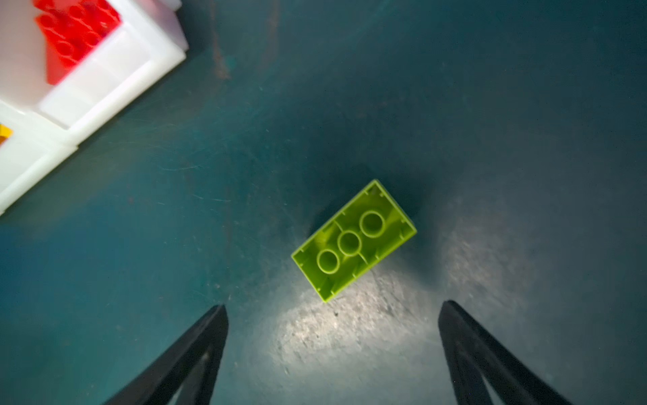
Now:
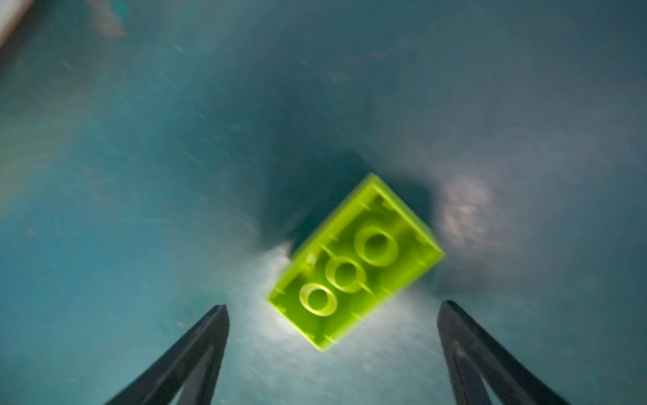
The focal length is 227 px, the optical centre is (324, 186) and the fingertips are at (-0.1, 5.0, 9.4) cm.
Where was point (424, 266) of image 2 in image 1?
[404, 240]
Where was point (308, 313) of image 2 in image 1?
[320, 271]
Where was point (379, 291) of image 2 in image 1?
[372, 258]
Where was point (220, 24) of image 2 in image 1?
[289, 77]
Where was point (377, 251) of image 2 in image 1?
[374, 228]
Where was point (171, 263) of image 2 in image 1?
[222, 233]
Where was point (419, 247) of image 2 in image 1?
[402, 228]
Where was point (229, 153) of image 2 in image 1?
[280, 157]
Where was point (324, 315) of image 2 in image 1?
[330, 274]
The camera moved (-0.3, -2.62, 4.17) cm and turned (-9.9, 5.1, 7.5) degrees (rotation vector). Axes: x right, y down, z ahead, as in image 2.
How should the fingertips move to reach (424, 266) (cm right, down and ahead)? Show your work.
In image 1: (404, 240)
Lens distortion: small
Corrected for the turn = (404, 240) rotated by (9.9, -5.1, -7.5) degrees = (384, 190)
Shift in y = 190 - 266 = -76 px
Pixels from centre = 190 - 186 = 4 px
Depth = (focal length * move down - pixels from centre * move ahead) / shift = (227 * (-2.62) - 4 * 4.17) / (-76) = (-594.74 - 16.68) / (-76) = -611.42 / (-76) = 8.0 cm
Right of the camera = (x - centre x) * depth / focal length = (424 - 324) * 8.0 / 227 = 3.5 cm
Down from the camera = (y - centre y) * depth / focal length = (266 - 186) * 8.0 / 227 = 2.8 cm
From the fingertips = (right, down, depth) - fingertips = (3.5, 2.8, 8.0) - (-0.1, 5.0, 9.4) = (3.6, -2.2, -1.4) cm
Between the fingers? no
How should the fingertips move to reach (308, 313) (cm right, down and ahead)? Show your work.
In image 1: (320, 271)
Lens distortion: small
Corrected for the turn = (320, 271) rotated by (9.9, -5.1, -7.5) degrees = (309, 230)
Shift in y = 230 - 313 = -83 px
Pixels from centre = 230 - 186 = 44 px
Depth = (focal length * move down - pixels from centre * move ahead) / shift = (227 * (-2.62) - 44 * 4.17) / (-83) = (-594.74 - 183.48) / (-83) = -778.22 / (-83) = 9.4 cm
Right of the camera ~ -0.7 cm
Down from the camera ~ 4.9 cm
From the fingertips = (right, down, depth) - fingertips = (-0.7, 4.9, 9.4) - (-0.1, 5.0, 9.4) = (-0.6, -0.1, 0.0) cm
Between the fingers? yes
